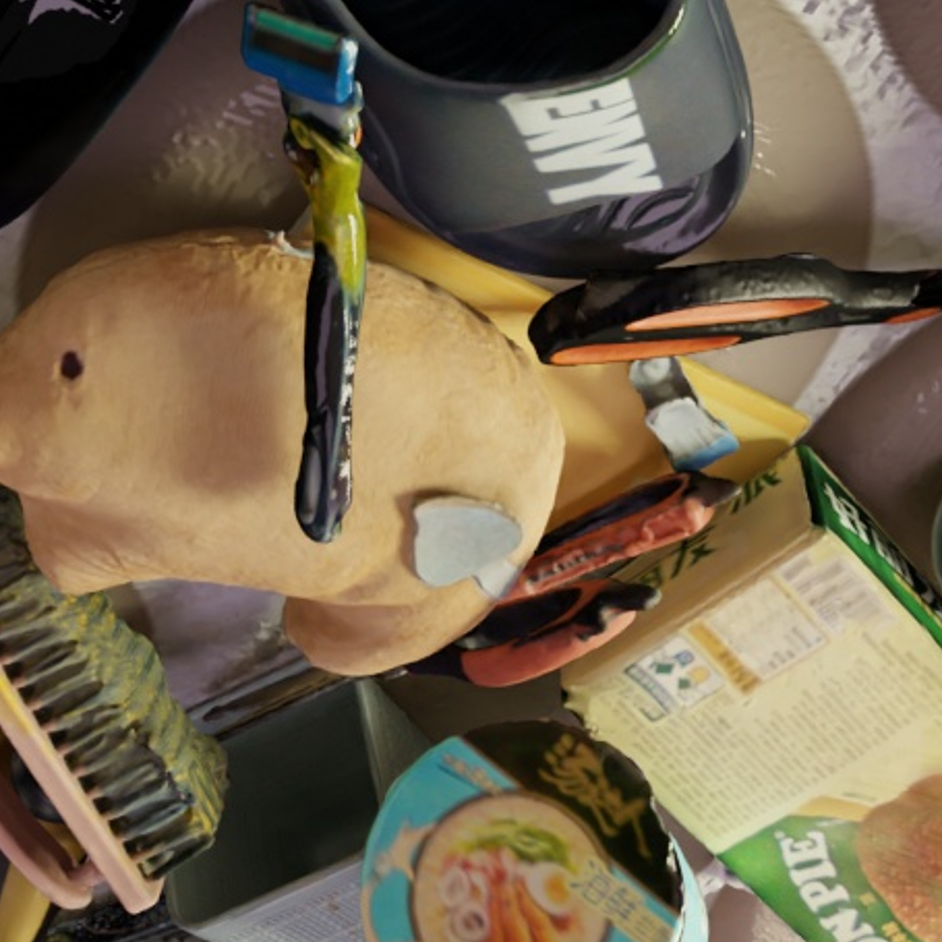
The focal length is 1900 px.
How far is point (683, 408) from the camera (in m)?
0.62
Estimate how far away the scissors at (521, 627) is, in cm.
63.3
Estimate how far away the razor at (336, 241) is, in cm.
48.5
